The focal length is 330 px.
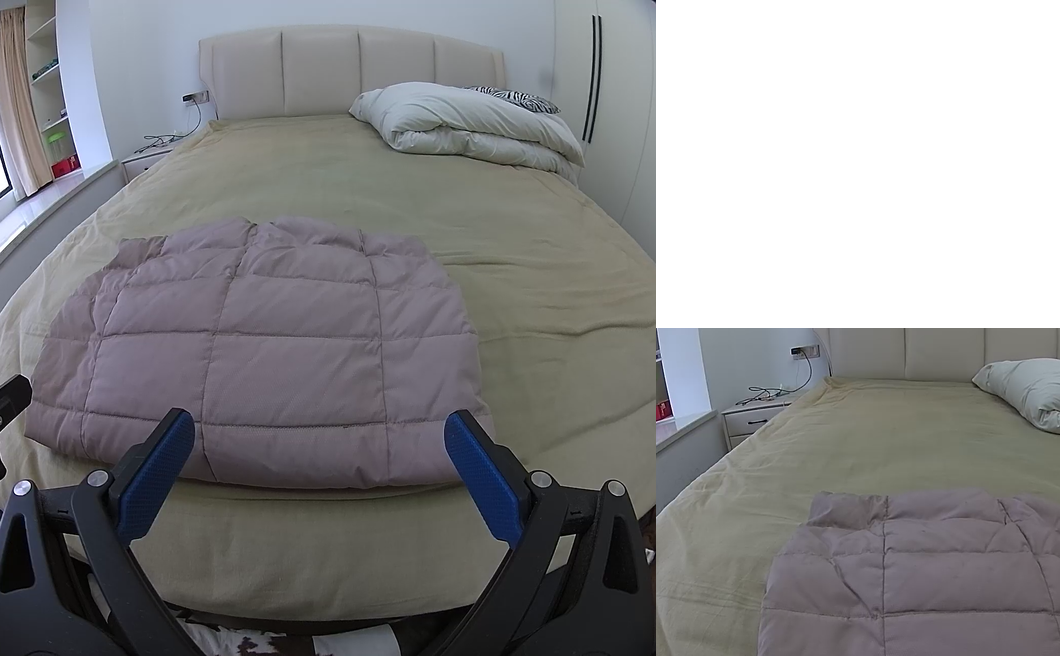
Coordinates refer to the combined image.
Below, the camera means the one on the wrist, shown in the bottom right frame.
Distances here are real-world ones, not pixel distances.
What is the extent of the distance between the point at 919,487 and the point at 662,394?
2167mm

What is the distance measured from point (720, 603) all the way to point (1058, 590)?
1.193ft

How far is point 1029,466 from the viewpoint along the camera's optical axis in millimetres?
741

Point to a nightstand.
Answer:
(753, 415)

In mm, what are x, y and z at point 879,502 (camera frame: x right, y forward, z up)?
(27, 420, -14)

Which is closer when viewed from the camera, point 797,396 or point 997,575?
point 997,575

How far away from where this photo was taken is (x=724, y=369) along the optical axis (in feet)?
6.427

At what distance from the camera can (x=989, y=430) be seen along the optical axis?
3.319ft

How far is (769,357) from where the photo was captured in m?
2.095

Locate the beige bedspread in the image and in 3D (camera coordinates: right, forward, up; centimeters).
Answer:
(874, 446), at (4.1, 84.8, 11.9)

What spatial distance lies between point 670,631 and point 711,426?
5.963ft

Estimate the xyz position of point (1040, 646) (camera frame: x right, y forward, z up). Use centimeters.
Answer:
(13.2, 18.8, -10.3)

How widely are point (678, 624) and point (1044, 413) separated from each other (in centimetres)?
121.2

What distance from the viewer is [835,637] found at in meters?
0.226

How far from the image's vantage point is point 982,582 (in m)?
0.247

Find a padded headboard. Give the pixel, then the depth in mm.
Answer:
[964, 332], 1708 mm

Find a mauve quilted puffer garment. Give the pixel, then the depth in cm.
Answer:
(975, 620), 21.8 cm

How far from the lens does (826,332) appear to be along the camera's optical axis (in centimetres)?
190.3

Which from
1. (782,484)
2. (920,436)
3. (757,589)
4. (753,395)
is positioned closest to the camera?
(757,589)

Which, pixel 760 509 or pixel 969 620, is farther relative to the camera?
pixel 760 509

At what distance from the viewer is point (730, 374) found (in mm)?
2002
